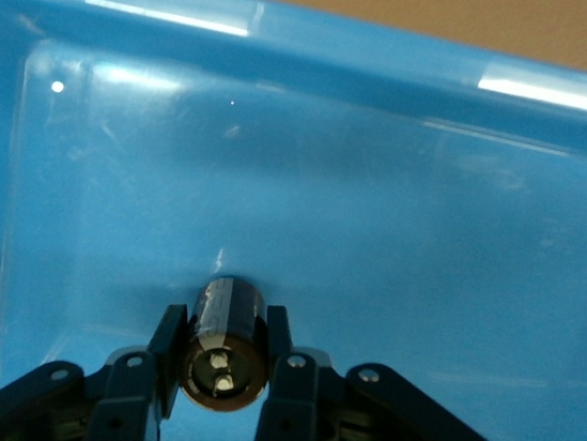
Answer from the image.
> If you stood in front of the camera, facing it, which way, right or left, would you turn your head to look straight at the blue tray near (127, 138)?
right
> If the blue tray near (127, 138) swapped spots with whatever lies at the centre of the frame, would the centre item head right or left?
left
